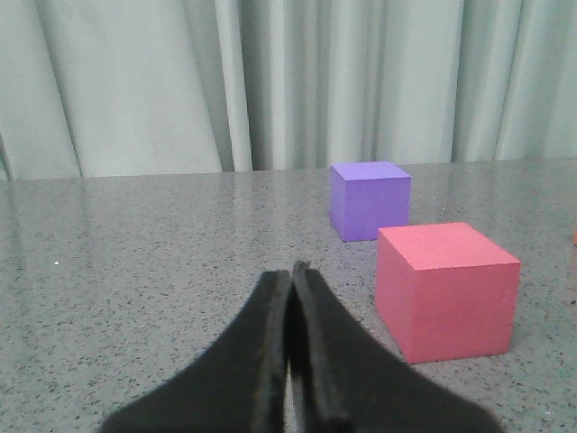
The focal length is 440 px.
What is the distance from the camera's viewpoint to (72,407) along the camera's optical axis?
223 mm

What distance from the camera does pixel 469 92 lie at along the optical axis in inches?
26.54

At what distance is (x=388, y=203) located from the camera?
0.399 meters

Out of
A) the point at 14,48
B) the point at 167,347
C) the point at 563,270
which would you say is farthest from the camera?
the point at 14,48

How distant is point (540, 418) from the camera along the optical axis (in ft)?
0.689

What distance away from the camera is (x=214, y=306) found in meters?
0.307

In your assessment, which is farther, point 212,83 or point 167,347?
point 212,83

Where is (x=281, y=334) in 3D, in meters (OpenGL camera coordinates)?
(-0.001, -0.027, -0.088)

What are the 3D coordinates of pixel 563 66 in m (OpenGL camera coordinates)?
(0.425, 0.202, -0.691)

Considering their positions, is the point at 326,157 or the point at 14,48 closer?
the point at 14,48

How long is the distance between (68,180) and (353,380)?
0.644 meters

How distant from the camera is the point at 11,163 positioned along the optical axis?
2.021 feet

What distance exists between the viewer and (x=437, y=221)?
0.451 m

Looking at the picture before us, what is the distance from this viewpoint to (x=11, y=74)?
57.4 centimetres

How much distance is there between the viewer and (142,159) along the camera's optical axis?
63.9 cm

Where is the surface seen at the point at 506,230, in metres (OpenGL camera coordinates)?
(0.207, -0.033, -0.425)

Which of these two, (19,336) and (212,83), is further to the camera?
(212,83)

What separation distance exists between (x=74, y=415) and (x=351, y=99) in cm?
52.9

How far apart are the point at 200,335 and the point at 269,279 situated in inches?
7.26

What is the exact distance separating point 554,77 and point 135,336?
710mm

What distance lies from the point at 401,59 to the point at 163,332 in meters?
0.525

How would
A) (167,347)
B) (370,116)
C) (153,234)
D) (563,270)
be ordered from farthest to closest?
(370,116) → (153,234) → (563,270) → (167,347)

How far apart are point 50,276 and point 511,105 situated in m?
0.645
